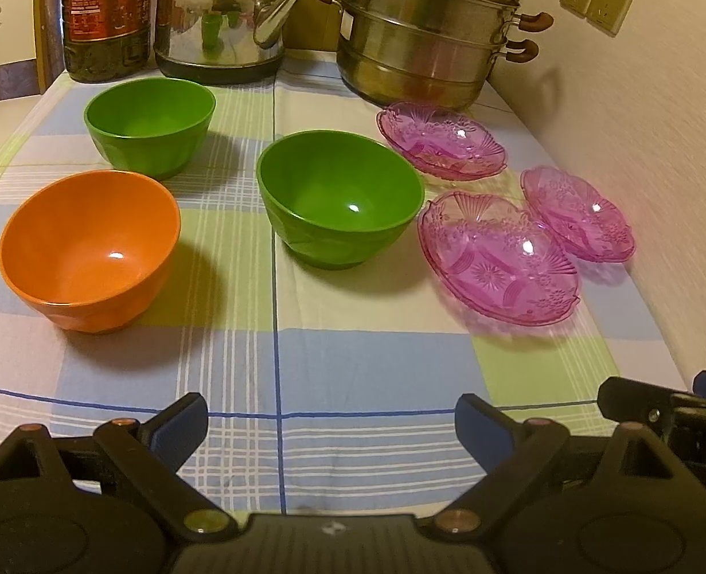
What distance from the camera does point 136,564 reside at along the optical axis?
45 mm

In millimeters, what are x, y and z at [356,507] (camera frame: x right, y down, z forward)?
(4, 150, 265)

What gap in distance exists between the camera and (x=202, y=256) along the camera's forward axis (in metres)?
0.38

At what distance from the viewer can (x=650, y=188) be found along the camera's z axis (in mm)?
467

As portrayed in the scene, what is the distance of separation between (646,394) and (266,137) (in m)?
0.51

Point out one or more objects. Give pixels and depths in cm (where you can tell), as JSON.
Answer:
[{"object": "steel steamer pot", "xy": [424, 17], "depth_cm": 50.5}, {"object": "white chair", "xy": [2, 17]}, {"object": "kettle", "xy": [223, 6], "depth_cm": 51.0}, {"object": "wall", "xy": [650, 142], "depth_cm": 45.7}, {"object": "orange bowl", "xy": [89, 250], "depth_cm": 32.8}]

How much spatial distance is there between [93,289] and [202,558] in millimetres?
336

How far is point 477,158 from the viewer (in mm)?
561

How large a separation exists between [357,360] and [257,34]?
504 mm

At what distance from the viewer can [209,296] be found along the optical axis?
352 millimetres

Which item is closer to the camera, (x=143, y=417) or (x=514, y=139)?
(x=143, y=417)

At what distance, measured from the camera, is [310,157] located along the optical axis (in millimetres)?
410

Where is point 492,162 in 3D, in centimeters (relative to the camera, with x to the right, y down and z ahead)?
(18.6, -16.5, 53.1)

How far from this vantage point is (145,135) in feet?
1.50

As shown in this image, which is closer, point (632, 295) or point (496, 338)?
point (496, 338)

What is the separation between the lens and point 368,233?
325 mm

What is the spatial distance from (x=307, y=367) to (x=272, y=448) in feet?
0.23

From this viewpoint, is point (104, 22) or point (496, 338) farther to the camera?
point (104, 22)
